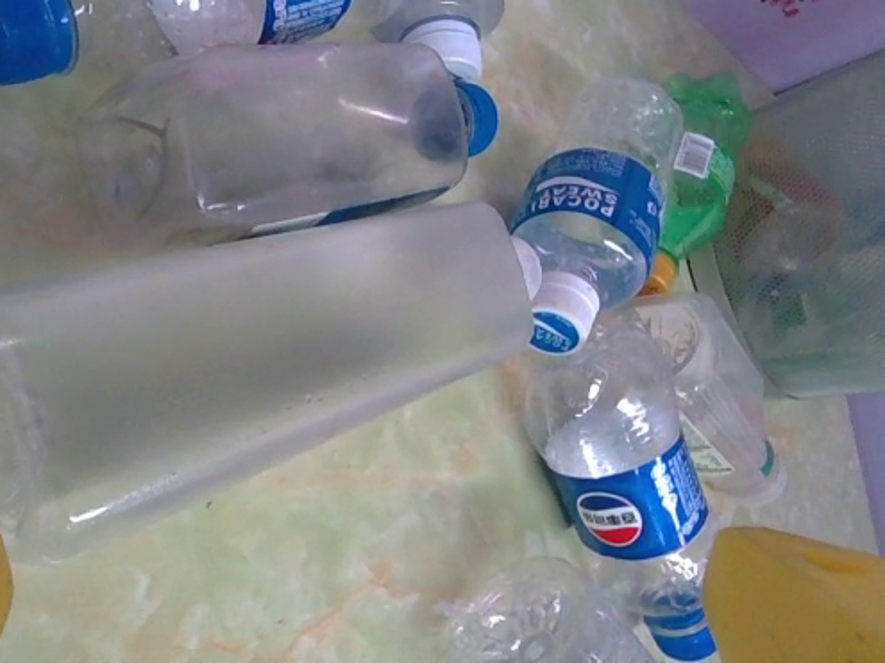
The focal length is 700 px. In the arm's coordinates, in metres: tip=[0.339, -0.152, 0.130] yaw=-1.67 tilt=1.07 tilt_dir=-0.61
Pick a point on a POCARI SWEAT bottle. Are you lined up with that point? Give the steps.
POCARI SWEAT bottle: at (589, 201)
Where the gripper would land if lowered vertically: (148, 527)
Error right in the picture ≈ 0.179 m
Error up in the picture ≈ 0.137 m
Picture right, in the arm's axes = (cos(yaw), sin(yaw)) = (cos(-1.67), sin(-1.67)) = (-0.099, -0.995)
Picture up, in the arm's axes = (-sin(yaw), cos(yaw)) = (0.995, -0.099)
Move = error right · picture right + error up · picture up = 0.179 · (-0.099, -0.995) + 0.137 · (0.995, -0.099) = (0.119, -0.192) m
Goal = tip + move = (0.339, -0.152) + (0.119, -0.192) = (0.458, -0.344) m
Length of the move = √(0.119² + (-0.192)²) = 0.226 m
Lined up (within 0.02 m)? 0.226 ≥ 0.02, so no
